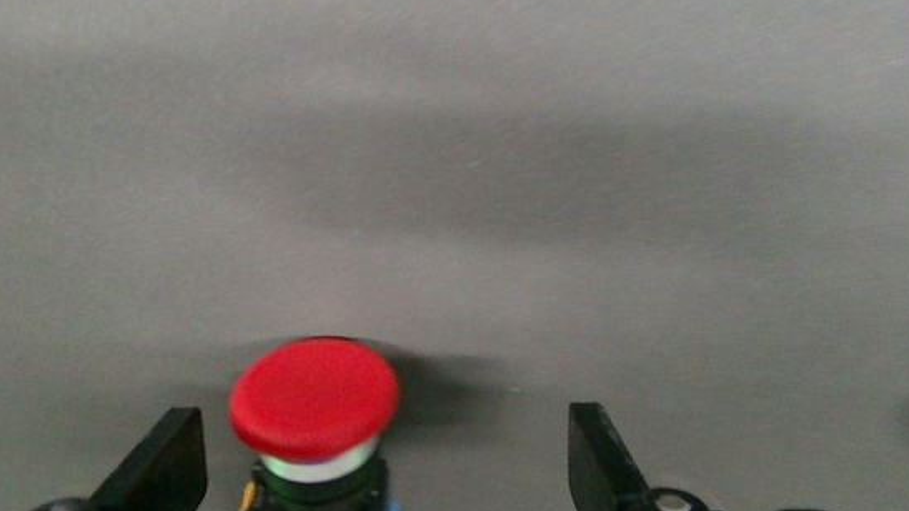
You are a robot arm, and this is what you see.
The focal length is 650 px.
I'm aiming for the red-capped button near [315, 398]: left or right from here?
left
